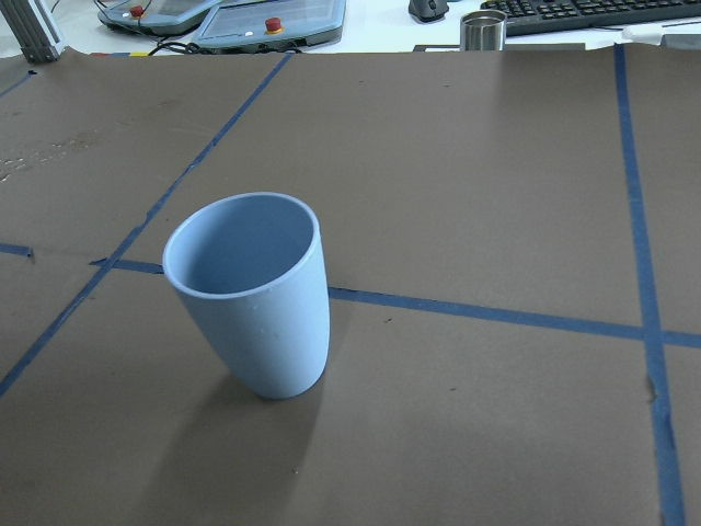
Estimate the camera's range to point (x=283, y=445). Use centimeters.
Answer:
Close to 28.4 centimeters.
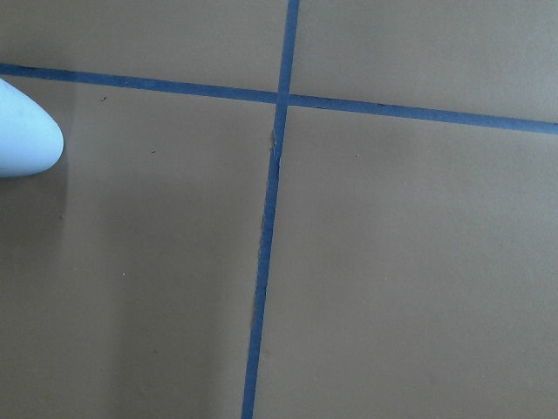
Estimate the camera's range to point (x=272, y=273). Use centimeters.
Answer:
Close to 35.9 centimeters.
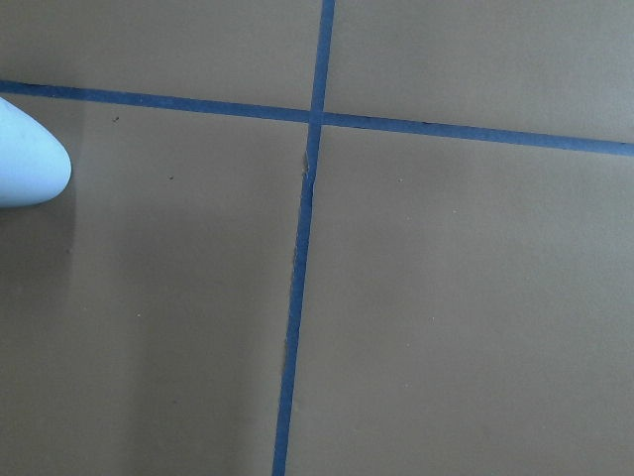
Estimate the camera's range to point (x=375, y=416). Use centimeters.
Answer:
Close to 36.2 centimeters.
